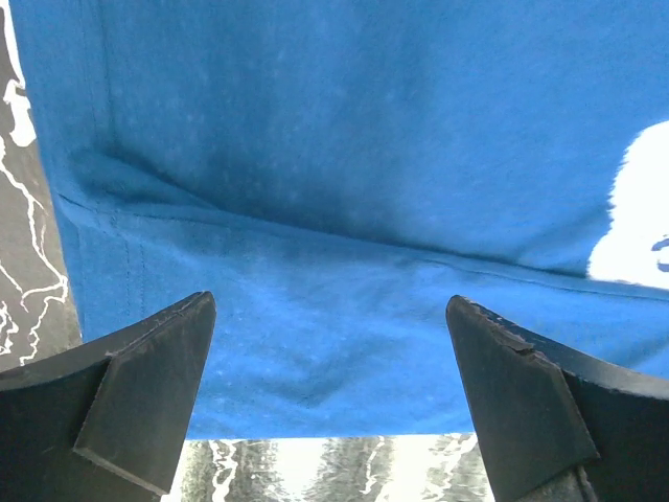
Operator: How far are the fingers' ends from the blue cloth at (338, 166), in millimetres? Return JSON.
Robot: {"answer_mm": 67}
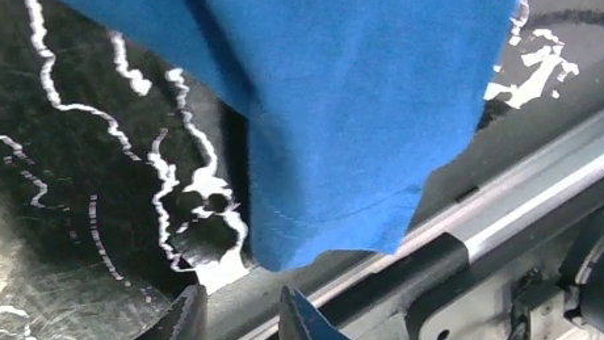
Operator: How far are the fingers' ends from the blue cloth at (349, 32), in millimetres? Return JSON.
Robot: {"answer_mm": 77}
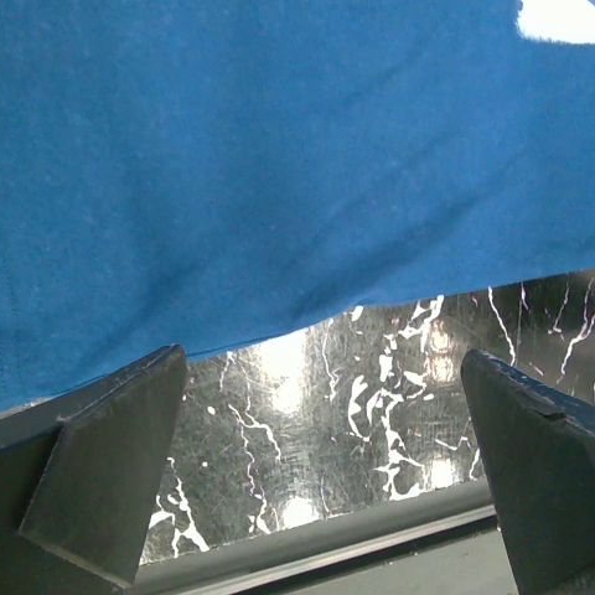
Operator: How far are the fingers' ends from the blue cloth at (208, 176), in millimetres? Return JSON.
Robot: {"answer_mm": 107}
